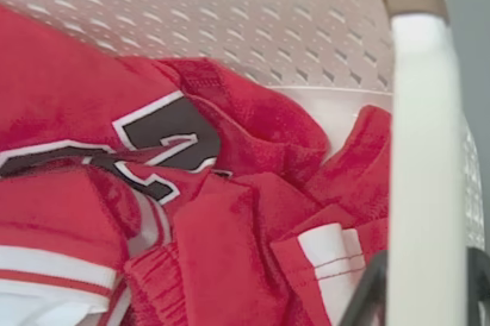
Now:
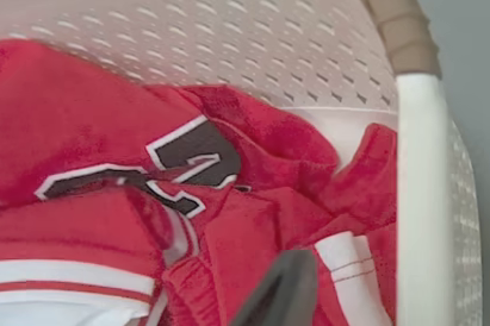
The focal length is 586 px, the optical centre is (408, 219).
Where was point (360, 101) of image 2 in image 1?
[354, 81]
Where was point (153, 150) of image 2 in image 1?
[120, 127]
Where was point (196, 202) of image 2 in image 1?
[169, 187]
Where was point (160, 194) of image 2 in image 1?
[129, 177]
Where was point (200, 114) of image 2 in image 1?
[177, 90]
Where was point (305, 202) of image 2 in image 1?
[290, 191]
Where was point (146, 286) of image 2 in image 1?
[106, 278]
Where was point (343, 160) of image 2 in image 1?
[334, 145]
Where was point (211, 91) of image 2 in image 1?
[190, 65]
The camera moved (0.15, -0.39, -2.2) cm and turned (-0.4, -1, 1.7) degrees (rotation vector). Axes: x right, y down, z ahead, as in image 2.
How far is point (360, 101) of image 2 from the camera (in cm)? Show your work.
Same point in image 1: (354, 81)
Lens distortion: small
Corrected for the turn = (354, 81) rotated by (0.4, 1, -1.7) degrees = (360, 78)
Disparity in y = 78 - 101 = -23 px
Pixels from centre = 78 - 219 = -141 px
Depth = (focal length · move down - pixels from centre · move ahead) / disparity = (586 · (-0.39) - (-141) · (-2.2)) / (-23) = (-228.54 - 310.2) / (-23) = -538.74 / (-23) = 23.4 cm
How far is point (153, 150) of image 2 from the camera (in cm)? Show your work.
Same point in image 1: (120, 127)
Lens distortion: small
Corrected for the turn = (120, 127) rotated by (0.4, 1, -1.7) degrees = (130, 132)
Disparity in x = 130 - 153 = -23 px
Pixels from centre = 130 - 408 = -278 px
Depth = (focal length · move right - pixels from centre · move ahead) / disparity = (586 · 0.15 - (-278) · (-2.2)) / (-23) = (87.9 - 611.6) / (-23) = -523.7 / (-23) = 22.8 cm
